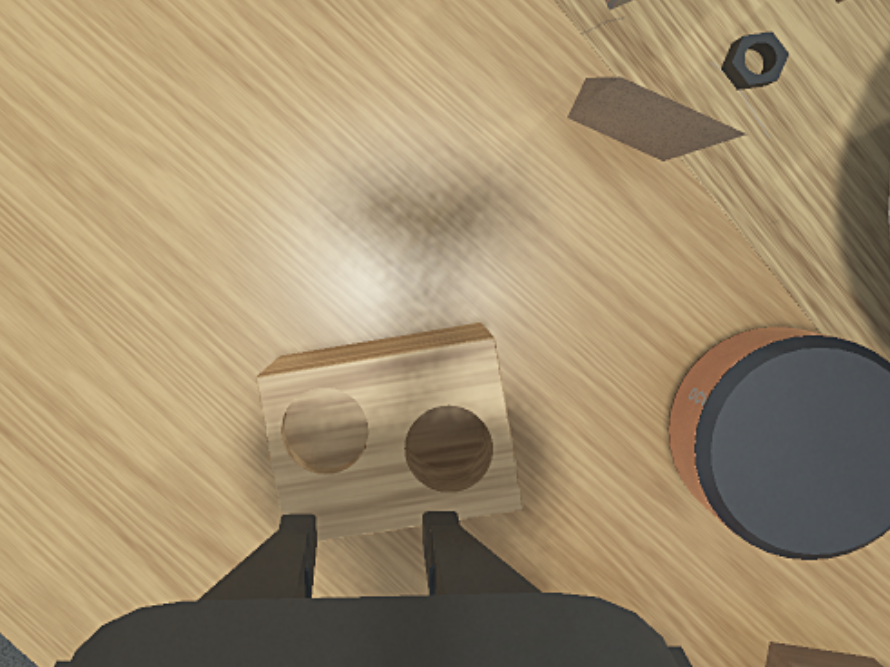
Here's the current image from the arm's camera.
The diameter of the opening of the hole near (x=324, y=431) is 3.1 cm.
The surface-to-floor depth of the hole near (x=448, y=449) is 2.8 cm.
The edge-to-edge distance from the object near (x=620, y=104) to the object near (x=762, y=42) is 2.5 cm.
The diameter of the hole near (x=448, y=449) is 3.1 cm.
